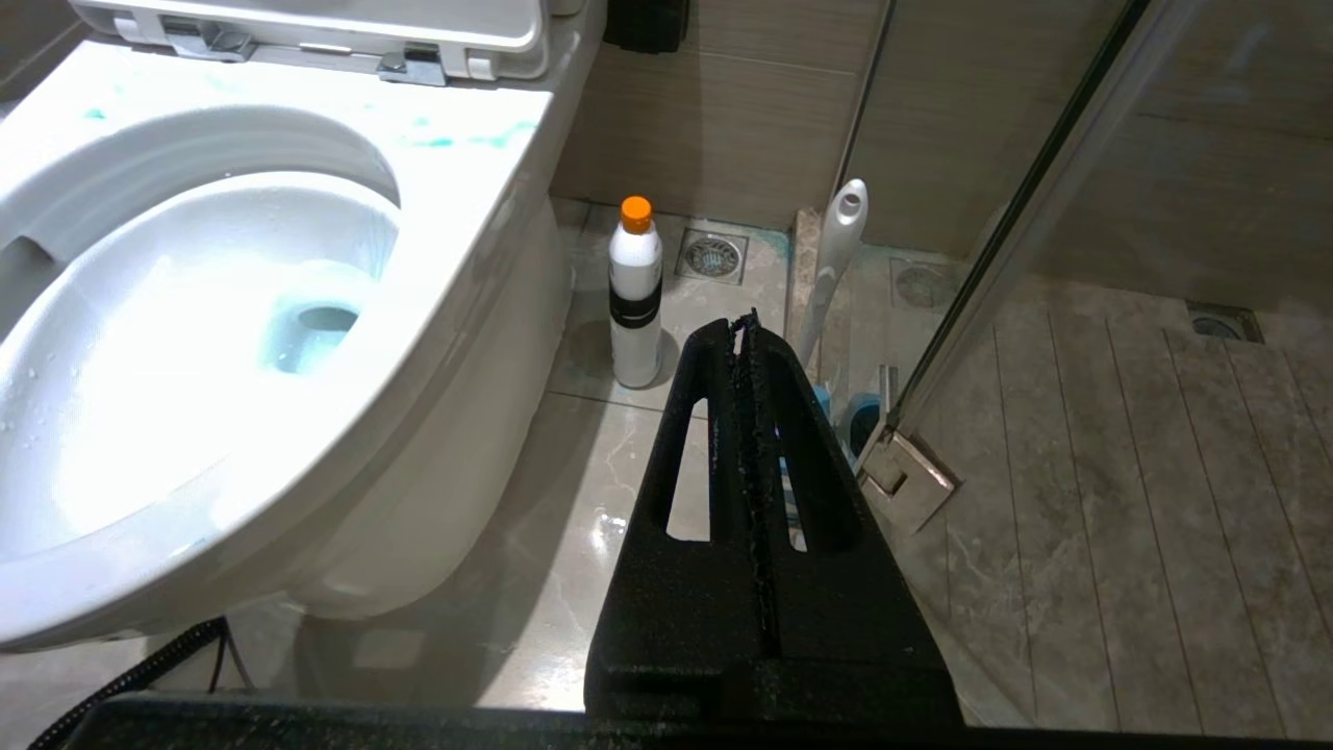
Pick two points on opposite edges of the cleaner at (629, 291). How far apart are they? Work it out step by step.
Physical size ≈ 5.9 cm
Edge pixels: (608, 291), (661, 291)
Apparent size = 661 − 608 = 53 px
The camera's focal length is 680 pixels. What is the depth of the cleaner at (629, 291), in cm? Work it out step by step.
Depth = focal length × physical size ÷ apparent size = 680 × 5.9 ÷ 53 = 75.7 cm
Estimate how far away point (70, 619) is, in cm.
32.4
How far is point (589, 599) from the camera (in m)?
0.73
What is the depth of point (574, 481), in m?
0.81
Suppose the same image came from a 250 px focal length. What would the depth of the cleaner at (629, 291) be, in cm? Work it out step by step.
Depth = focal length × physical size ÷ apparent size = 250 × 5.9 ÷ 53 = 27.8 cm
